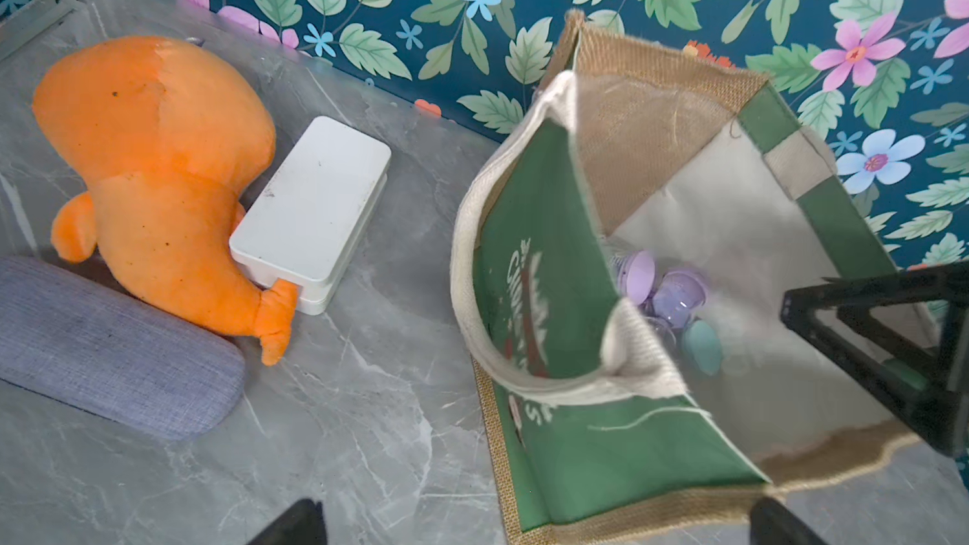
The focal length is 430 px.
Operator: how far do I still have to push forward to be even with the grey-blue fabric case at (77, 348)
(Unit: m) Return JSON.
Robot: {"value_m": 0.138}
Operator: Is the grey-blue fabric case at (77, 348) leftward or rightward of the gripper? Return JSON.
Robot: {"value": "left"}
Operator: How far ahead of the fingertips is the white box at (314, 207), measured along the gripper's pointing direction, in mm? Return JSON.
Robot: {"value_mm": 250}
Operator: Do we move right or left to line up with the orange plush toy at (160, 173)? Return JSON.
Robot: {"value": "left"}
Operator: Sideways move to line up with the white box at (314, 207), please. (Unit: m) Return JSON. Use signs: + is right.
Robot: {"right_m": -0.173}
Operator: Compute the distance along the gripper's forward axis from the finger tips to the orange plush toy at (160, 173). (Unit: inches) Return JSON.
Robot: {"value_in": 8.4}
